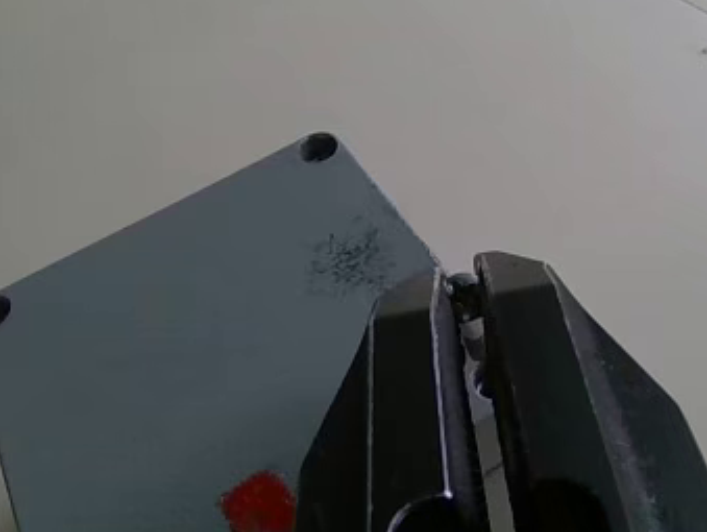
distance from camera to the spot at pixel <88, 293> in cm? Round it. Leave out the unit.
14
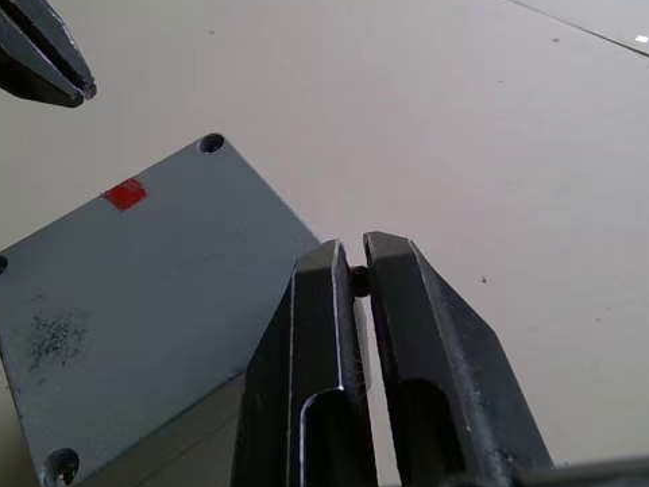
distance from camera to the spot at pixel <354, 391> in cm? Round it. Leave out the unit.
7
